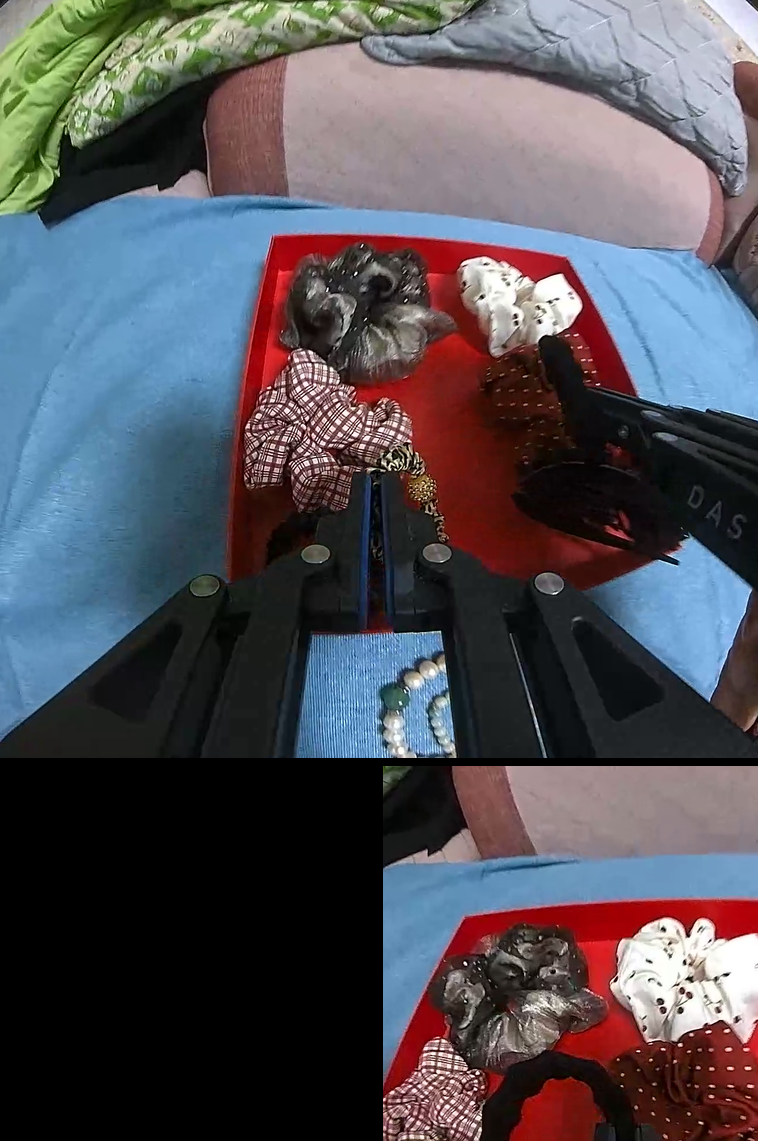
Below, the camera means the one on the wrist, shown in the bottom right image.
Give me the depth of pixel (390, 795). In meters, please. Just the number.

0.454

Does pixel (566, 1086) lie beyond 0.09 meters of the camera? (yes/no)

yes

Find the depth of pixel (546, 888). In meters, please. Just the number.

0.364

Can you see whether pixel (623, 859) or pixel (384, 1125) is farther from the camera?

pixel (623, 859)

